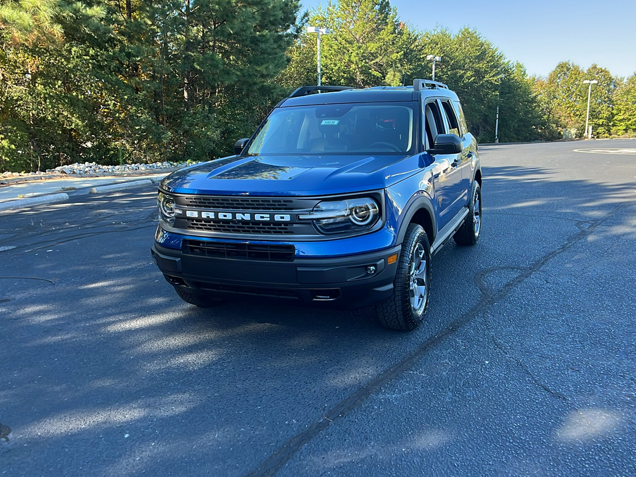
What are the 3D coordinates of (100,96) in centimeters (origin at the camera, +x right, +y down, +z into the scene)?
(-870, -572, 2067)

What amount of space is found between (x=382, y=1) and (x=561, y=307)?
153 ft

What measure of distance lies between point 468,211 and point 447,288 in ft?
4.97

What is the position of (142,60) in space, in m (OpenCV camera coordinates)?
(-6.96, -7.12, 20.31)

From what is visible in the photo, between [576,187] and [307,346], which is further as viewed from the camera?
[576,187]

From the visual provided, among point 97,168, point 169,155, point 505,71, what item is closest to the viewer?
point 97,168

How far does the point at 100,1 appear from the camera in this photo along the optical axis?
59.7 ft

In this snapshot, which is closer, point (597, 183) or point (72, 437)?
point (72, 437)

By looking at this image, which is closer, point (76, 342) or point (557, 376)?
point (557, 376)

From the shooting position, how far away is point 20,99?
18437 millimetres

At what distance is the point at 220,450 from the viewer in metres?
2.59

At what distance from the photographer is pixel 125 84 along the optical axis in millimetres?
20105

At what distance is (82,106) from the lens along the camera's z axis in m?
19.6

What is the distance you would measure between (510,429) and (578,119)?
86.8 metres

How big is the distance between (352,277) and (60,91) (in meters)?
19.3

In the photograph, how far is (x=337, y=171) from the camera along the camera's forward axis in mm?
3553

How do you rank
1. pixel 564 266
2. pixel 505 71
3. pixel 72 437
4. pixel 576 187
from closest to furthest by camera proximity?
pixel 72 437, pixel 564 266, pixel 576 187, pixel 505 71

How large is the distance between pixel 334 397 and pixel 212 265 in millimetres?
1242

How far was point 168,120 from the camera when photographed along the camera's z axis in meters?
22.8

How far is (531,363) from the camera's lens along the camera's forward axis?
3.27 meters

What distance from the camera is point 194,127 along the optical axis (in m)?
22.7

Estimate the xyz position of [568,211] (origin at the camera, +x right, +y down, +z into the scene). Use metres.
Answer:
(4.44, -0.47, 8.41)

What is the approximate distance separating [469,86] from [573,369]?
5638 cm
